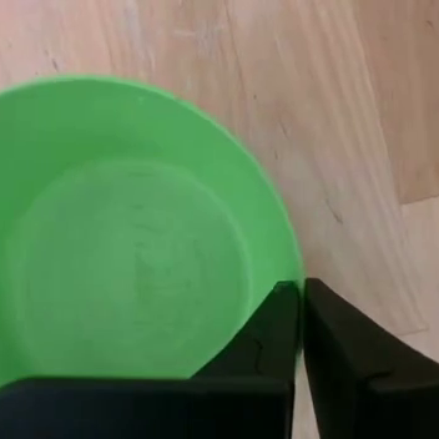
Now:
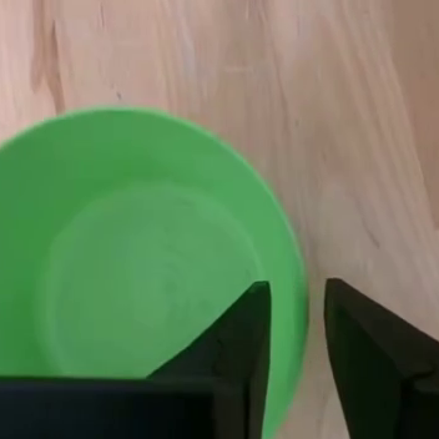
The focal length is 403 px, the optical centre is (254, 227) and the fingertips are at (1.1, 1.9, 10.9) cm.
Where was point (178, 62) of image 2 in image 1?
[121, 25]
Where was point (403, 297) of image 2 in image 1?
[367, 275]
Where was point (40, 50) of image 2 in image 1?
out of view
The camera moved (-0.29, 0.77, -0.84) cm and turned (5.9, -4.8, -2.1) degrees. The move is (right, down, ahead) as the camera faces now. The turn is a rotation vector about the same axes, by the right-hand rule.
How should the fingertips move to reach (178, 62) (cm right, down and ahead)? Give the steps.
In image 1: (121, 25)
Lens distortion: small, but the parallax is too slight for a reliable depth
Estimated depth ≈ 16.6 cm
Right of the camera = (x - centre x) · depth / focal length = (178 - 254) · 16.6 / 403 = -3.1 cm
Down from the camera = (y - centre y) · depth / focal length = (62 - 227) · 16.6 / 403 = -6.8 cm
From the fingertips = (right, down, depth) - fingertips = (-3.1, -6.8, 16.6) - (1.1, 1.9, 10.9) = (-4.2, -8.7, 5.7) cm
Would the fingertips close on that exact spot? no
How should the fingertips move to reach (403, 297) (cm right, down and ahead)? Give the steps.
In image 1: (367, 275)
Lens distortion: small
Corrected for the turn = (367, 275) rotated by (-5.9, 4.8, 2.1) degrees = (404, 325)
Disparity in y = 325 - 297 = 28 px
Pixels from centre = 325 - 227 = 98 px
Depth = (focal length · move down - pixels from centre · move ahead) / disparity = (403 · 0.77 - 98 · (-0.84)) / 28 = (310.31 - (-82.32)) / 28 = 392.63 / 28 = 14.0 cm
Right of the camera = (x - centre x) · depth / focal length = (403 - 254) · 14.0 / 403 = 5.2 cm
Down from the camera = (y - centre y) · depth / focal length = (297 - 227) · 14.0 / 403 = 2.4 cm
From the fingertips = (right, down, depth) - fingertips = (5.2, 2.4, 14.0) - (1.1, 1.9, 10.9) = (4.1, 0.5, 3.1) cm
Would the fingertips close on that exact spot? no
